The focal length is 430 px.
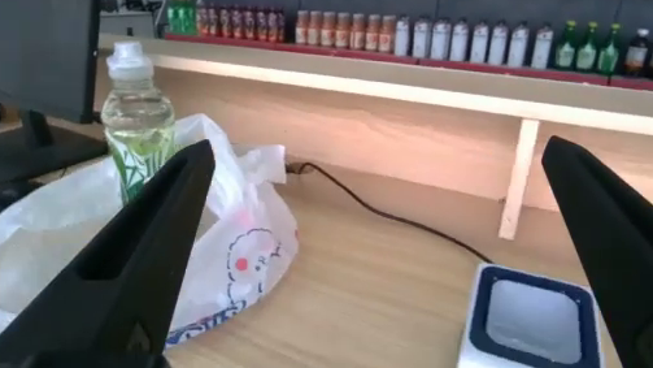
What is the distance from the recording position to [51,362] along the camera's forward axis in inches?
2.47

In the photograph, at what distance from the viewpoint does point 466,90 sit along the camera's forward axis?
51.2 cm

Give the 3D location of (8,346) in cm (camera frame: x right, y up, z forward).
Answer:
(-4.6, -2.4, 6.5)

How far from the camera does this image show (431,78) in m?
0.572

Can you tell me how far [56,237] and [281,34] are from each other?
190.0 cm

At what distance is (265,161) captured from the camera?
50.9 cm

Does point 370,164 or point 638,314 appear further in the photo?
point 370,164

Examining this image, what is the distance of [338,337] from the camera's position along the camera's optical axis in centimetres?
37.7

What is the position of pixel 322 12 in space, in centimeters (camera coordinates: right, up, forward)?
(-1.9, 82.3, 204.2)

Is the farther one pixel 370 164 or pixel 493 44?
pixel 493 44

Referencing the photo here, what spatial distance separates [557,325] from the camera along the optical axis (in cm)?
30.9

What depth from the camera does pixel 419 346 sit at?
366 millimetres

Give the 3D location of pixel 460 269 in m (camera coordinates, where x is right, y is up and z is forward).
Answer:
(0.143, -0.093, 0.452)

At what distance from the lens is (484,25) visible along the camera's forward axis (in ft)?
5.874

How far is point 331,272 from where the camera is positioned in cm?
45.5

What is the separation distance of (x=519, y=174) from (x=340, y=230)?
223 mm

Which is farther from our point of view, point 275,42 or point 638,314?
point 275,42

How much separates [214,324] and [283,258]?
91 mm

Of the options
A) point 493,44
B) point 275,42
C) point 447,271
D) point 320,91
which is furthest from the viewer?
point 275,42

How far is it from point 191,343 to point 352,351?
0.453 ft

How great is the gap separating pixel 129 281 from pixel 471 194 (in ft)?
1.944

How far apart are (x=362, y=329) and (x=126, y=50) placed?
0.336m

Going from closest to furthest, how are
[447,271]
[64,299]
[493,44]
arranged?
[64,299] < [447,271] < [493,44]
